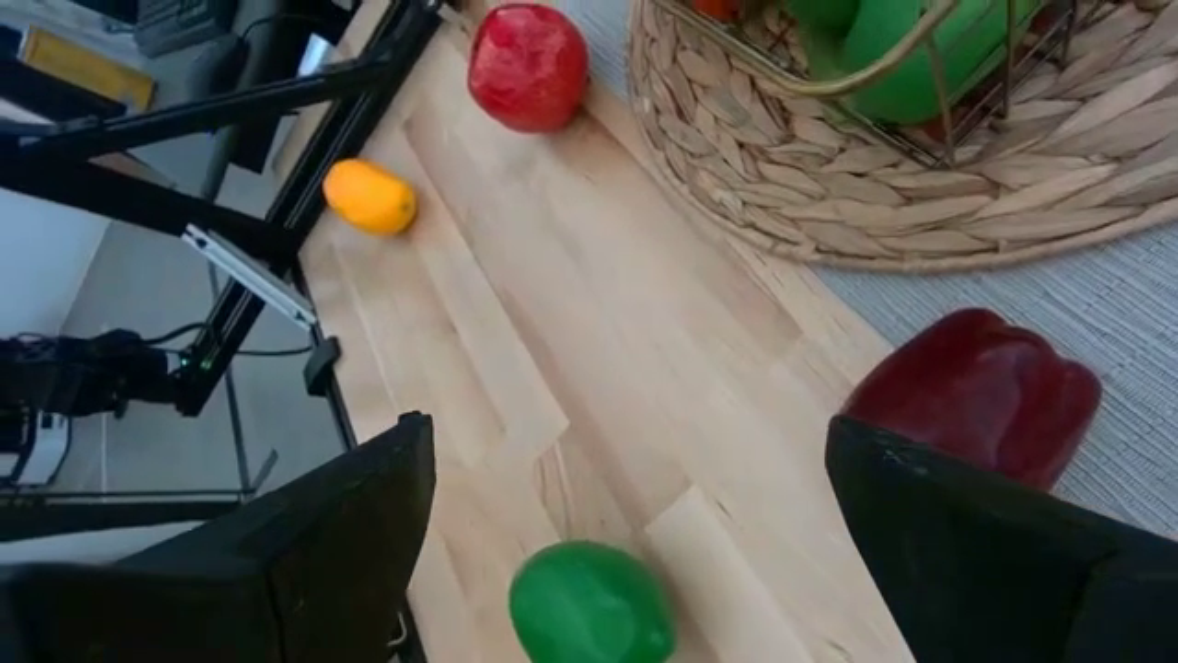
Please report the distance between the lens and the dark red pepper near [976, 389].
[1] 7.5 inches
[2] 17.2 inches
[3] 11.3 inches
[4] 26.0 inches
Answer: 1
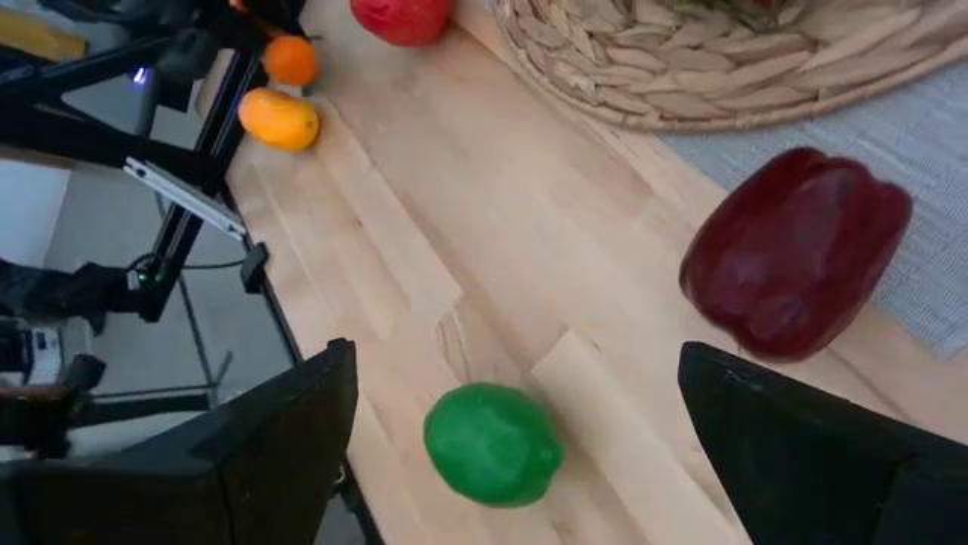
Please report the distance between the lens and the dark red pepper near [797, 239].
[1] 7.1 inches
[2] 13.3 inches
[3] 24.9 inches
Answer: 1
